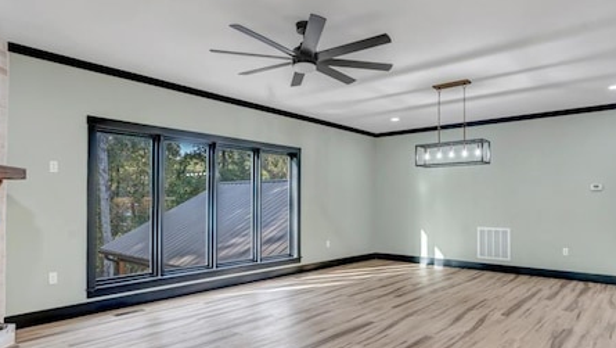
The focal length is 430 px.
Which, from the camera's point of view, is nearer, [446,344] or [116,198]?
[446,344]

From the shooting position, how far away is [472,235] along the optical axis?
306 inches

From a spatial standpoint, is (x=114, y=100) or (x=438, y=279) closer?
(x=114, y=100)

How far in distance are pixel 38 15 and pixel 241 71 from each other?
2045mm

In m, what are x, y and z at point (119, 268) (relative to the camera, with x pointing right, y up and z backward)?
(-2.32, -1.16, -5.32)

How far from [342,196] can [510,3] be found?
18.0 ft

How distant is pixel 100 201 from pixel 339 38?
329cm

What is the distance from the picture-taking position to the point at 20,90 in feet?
14.3

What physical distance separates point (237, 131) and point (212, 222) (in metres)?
1.43

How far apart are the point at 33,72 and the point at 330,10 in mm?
3157

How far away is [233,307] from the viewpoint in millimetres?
5056

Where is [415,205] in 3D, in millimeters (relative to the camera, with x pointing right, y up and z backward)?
(2197, -647, -8586)

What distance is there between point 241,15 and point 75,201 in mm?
2783

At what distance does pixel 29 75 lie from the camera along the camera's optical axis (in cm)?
444

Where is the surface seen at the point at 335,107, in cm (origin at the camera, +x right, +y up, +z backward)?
(45, 107, -690)

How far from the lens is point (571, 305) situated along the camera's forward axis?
16.5 ft

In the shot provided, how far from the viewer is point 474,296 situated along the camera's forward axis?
5534mm

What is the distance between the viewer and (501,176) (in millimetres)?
7506

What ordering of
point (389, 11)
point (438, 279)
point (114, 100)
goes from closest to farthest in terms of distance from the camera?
point (389, 11)
point (114, 100)
point (438, 279)

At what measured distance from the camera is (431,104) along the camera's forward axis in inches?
260

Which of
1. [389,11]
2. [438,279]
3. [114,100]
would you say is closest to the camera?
[389,11]

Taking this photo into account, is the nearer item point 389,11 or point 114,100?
point 389,11

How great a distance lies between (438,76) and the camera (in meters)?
5.19
